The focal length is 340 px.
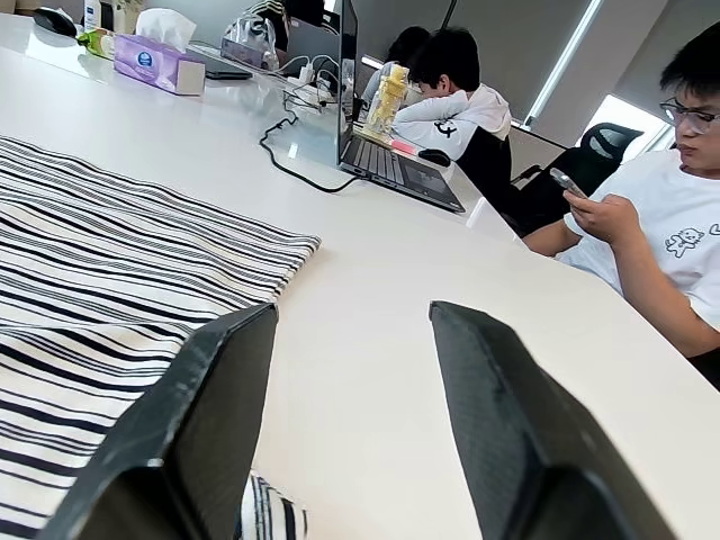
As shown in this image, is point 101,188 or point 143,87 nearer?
point 101,188

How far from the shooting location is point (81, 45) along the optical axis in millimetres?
585

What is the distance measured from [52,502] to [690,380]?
548mm

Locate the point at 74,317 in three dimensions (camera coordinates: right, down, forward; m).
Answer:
(-0.135, 0.014, 0.164)

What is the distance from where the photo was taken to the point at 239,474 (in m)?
0.07

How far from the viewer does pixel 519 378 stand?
2.41 inches

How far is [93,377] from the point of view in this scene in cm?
14.4

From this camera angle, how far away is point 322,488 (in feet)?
0.49

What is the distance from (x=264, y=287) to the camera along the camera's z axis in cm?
24.0

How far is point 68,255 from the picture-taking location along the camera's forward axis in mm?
197

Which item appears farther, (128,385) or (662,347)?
(662,347)

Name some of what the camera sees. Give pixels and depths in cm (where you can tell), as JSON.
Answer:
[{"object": "laptop", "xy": [389, 159]}, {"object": "tissue box", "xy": [158, 63], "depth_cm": 54.0}]

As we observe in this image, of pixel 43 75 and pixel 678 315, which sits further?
pixel 678 315

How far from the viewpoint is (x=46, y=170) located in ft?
0.85

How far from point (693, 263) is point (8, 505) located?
0.92 m

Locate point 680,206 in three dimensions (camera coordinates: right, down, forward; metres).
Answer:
(0.654, -0.167, 0.685)

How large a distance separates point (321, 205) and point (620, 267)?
0.62m

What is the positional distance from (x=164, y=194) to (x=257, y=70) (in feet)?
3.31
